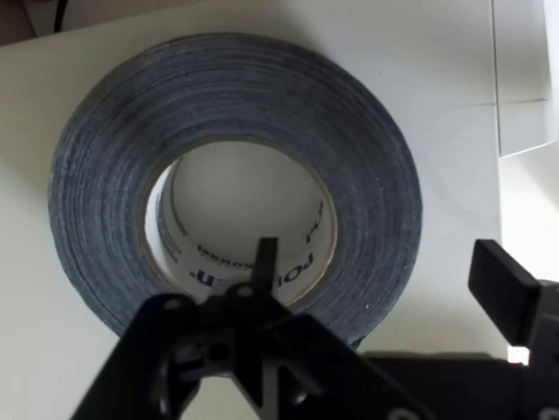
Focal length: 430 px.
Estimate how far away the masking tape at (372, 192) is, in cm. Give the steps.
Actual span ≈ 15.5 cm
Edge pixels: (51, 177), (420, 196)
Span in the image = sqrt((420 - 51)^2 + (196 - 177)^2) = 369 px
Distance from the camera = focal length * actual span / span in the image = 430 * 15.5 / 369 = 18.1 cm
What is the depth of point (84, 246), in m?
0.186
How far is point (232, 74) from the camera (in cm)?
16.9
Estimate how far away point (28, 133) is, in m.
0.202
